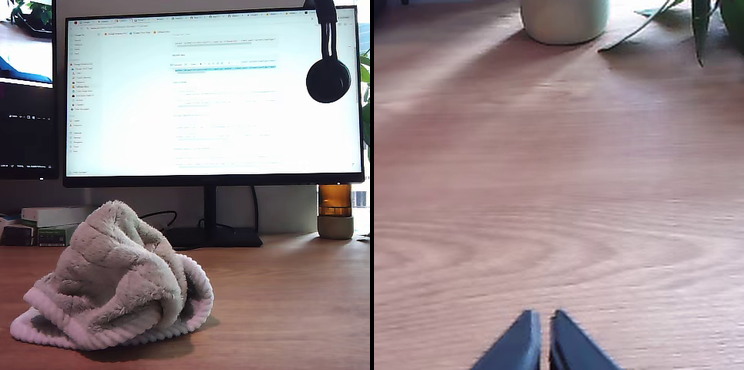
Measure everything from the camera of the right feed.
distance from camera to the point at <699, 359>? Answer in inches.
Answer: 10.5 inches.
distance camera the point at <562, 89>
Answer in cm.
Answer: 44.2 centimeters.
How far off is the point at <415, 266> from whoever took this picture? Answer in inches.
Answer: 12.6 inches.
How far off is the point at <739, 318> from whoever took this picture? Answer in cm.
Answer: 28.3 centimeters.
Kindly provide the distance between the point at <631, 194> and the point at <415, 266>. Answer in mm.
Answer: 110 millimeters.
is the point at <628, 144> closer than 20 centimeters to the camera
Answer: No.
